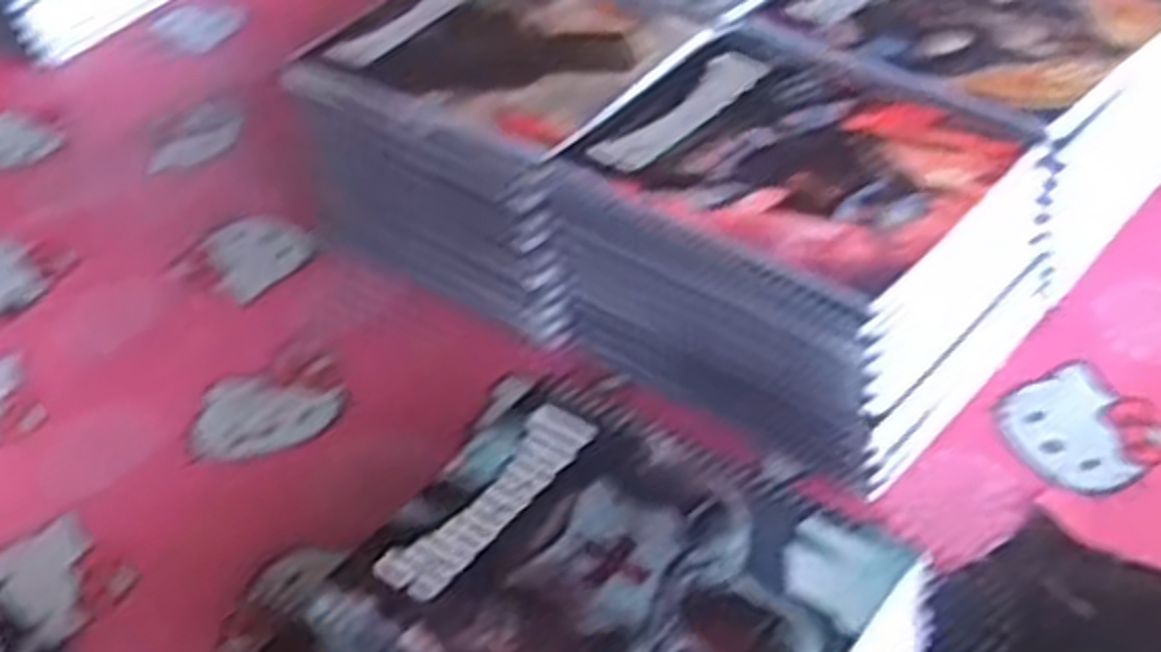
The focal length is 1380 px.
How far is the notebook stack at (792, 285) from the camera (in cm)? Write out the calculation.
Opposite edges: (582, 138), (974, 332)
Physical size ≈ 22.9 cm
Apparent size = √((974 − 582)² + (332 − 138)²) = 437 px
Distance from the camera = focal length × physical size ÷ apparent size = 1380 × 22.9 ÷ 437 = 72.3 cm
